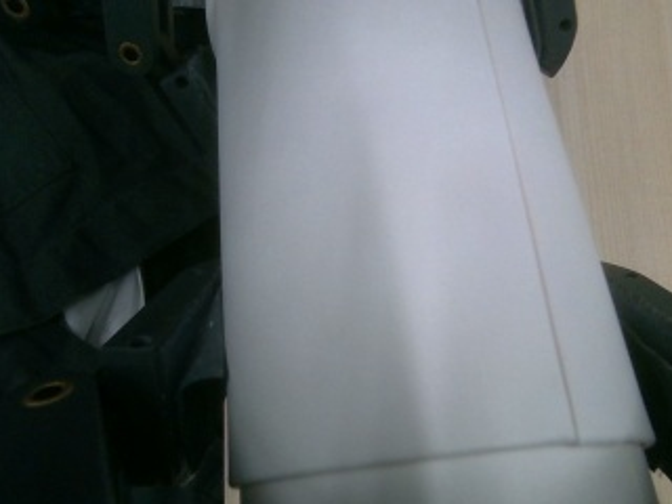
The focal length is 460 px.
Depth check: which is nearer the camera, the spot at pixel column 618, row 156 or the spot at pixel column 345, row 187?
A. the spot at pixel column 618, row 156 B. the spot at pixel column 345, row 187
B

Which has the lower depth value, the spot at pixel column 61, row 282 or the spot at pixel column 511, row 370?
A. the spot at pixel column 511, row 370 B. the spot at pixel column 61, row 282
A

Farther one, the spot at pixel column 597, row 185 or the spot at pixel column 177, row 452?
A. the spot at pixel column 177, row 452 B. the spot at pixel column 597, row 185
B

Please give distance of the spot at pixel column 61, row 282 from the spot at pixel column 177, row 452.
A. 34.8 in B. 3.8 in C. 7.9 in D. 16.6 in
C

Distance between the spot at pixel column 345, row 187 and the spot at pixel column 511, row 370 please
A. 1.4 in B. 2.3 in
A

Estimate the camera's range to the spot at pixel column 80, row 271.
A. 19.3 in B. 9.4 in
B

Not the pixel distance, the real one: how far is the spot at pixel column 618, row 156 from the spot at pixel column 80, row 271?
A. 89.2 in B. 10.1 in C. 20.9 in D. 43.2 in
B

